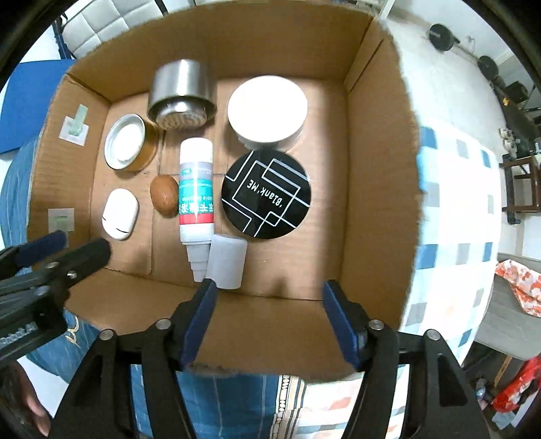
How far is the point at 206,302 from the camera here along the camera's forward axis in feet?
0.31

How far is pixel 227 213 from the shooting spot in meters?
0.17

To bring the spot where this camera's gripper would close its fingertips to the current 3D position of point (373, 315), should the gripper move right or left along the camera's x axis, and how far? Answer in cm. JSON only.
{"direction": "right", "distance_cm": 6.9}

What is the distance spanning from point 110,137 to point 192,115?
11.1cm

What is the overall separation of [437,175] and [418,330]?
18.5 cm

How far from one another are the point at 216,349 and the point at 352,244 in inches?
5.31

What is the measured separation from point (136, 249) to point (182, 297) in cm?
8.5

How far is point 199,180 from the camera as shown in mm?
168

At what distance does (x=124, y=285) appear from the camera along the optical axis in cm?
17.1

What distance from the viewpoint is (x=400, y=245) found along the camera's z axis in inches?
3.92

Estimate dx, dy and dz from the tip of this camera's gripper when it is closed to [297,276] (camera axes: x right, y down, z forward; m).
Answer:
(0.026, 0.009, 0.062)

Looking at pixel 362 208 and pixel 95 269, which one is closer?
pixel 95 269

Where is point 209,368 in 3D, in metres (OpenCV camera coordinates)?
(-0.030, 0.072, 0.086)

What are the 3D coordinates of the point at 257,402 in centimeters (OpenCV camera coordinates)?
(-1.5, 23.2, 20.5)

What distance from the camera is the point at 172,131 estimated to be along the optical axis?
0.628ft

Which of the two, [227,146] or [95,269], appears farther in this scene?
[227,146]

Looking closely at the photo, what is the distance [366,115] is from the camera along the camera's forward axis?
0.14 meters

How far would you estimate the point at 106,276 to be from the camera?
0.18 m

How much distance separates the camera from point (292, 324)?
14.3 cm

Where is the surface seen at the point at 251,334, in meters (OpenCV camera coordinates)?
(-0.012, 0.071, 0.126)

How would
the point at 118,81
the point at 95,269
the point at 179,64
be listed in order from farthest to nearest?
1. the point at 118,81
2. the point at 179,64
3. the point at 95,269

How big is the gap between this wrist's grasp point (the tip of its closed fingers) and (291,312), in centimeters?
5.3

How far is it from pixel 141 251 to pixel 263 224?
5.68 inches

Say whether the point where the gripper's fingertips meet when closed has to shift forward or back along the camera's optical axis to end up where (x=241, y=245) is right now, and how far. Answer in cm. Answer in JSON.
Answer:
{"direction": "forward", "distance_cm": 3.9}

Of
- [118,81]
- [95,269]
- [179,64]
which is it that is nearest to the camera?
[95,269]

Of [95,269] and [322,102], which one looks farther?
[322,102]

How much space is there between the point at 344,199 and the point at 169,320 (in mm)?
170
